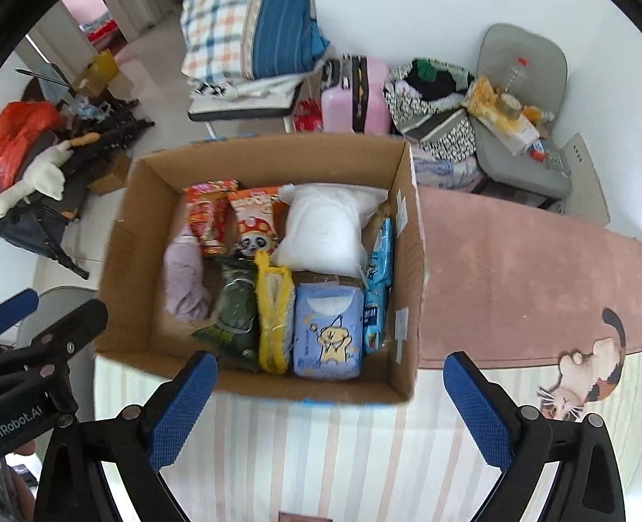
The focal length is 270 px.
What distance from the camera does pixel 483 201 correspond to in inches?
13.77

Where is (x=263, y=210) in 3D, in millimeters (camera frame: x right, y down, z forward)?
(-70, -61, 327)

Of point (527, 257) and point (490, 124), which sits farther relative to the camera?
point (490, 124)

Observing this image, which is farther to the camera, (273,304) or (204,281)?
(204,281)

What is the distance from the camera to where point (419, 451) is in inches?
10.47

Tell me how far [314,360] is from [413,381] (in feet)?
0.368

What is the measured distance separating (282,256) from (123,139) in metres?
1.773

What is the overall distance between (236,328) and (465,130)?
910mm

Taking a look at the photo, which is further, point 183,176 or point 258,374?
point 183,176

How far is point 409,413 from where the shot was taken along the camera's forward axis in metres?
0.283

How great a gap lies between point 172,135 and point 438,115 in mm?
1519

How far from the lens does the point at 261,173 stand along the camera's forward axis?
338 mm

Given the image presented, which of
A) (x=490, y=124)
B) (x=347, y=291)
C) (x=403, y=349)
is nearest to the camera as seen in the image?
(x=403, y=349)

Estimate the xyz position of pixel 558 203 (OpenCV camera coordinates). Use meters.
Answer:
(0.892, -0.234, 0.731)

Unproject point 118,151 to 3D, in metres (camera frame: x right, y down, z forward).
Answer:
(-1.304, -0.721, 1.310)

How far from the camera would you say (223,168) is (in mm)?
326

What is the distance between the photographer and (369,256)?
0.328 meters

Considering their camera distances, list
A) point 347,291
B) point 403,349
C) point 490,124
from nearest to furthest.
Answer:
point 403,349 → point 347,291 → point 490,124

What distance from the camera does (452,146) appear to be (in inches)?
30.68

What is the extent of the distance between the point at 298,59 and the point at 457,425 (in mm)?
1014

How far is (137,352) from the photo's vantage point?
29.4 centimetres

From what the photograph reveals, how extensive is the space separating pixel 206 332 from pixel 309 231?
0.160 metres

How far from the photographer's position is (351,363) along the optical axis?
0.265m
